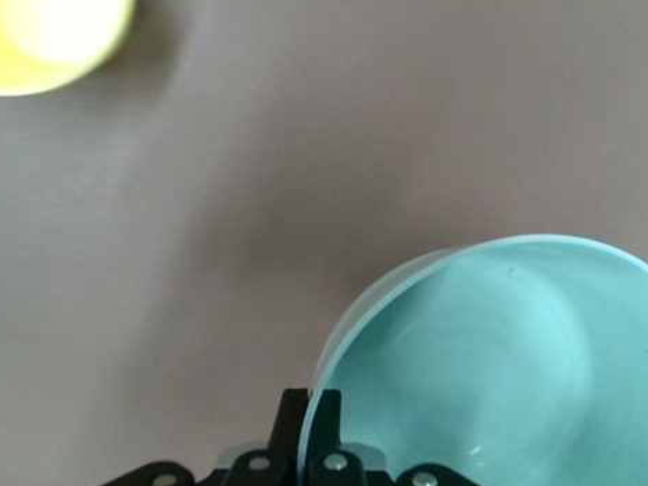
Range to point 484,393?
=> 17.9 centimeters
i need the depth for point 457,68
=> 26.3 centimeters
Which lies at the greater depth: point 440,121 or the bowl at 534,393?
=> point 440,121
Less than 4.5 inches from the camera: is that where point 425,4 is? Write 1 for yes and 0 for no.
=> 0
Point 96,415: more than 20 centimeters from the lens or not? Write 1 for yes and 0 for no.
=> 1
